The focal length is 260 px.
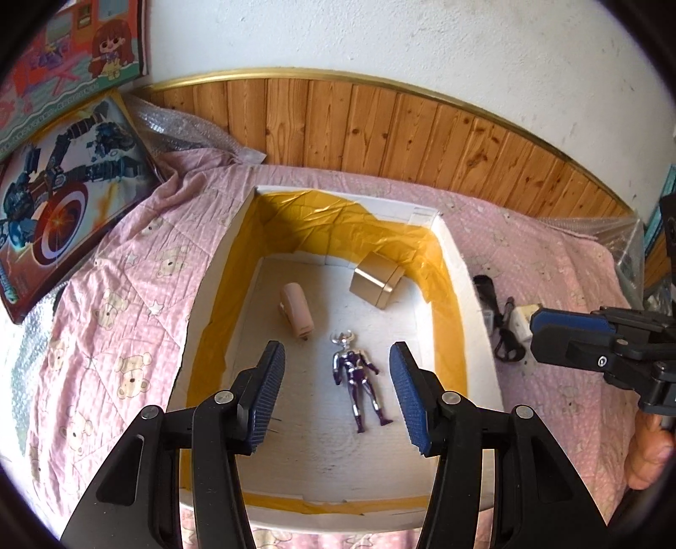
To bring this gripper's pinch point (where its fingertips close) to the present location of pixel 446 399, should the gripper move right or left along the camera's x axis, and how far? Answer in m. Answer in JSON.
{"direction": "right", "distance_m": 0.037}

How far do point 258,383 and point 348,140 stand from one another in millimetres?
560

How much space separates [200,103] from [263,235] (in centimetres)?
42.7

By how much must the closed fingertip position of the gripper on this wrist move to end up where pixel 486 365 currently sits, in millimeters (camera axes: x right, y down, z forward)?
(115, 29, 34)

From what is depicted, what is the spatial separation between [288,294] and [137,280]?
245mm

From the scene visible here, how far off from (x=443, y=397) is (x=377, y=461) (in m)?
0.196

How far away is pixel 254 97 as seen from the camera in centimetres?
44.4

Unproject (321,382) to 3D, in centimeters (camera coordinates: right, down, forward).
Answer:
(-1.4, 10.9, 26.3)

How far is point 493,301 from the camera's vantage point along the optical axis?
0.337m

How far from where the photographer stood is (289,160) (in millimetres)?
565

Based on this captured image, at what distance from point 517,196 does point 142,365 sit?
86.5 centimetres

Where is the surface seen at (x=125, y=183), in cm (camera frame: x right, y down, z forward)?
(-40.2, -18.5, 35.5)

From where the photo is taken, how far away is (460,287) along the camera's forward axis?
0.753 ft

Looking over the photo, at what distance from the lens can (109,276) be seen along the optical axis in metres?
0.293

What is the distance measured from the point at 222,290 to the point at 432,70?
555 millimetres

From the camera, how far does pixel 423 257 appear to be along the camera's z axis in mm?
331

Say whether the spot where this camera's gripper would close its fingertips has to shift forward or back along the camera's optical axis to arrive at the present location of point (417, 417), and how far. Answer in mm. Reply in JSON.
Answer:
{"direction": "back", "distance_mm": 57}

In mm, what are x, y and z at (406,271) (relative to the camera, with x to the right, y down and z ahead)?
(103, -12, 364)

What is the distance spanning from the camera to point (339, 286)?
0.349 meters

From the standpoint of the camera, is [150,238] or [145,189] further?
[145,189]

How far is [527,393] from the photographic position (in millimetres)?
264

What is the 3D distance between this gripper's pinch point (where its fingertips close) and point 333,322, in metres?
0.184

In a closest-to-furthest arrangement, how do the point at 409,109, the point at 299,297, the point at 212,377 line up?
1. the point at 212,377
2. the point at 299,297
3. the point at 409,109

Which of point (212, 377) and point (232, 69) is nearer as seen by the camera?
point (212, 377)

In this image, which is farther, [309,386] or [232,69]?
[232,69]

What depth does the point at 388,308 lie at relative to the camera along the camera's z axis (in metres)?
0.336

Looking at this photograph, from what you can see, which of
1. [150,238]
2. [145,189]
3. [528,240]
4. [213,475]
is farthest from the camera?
[528,240]
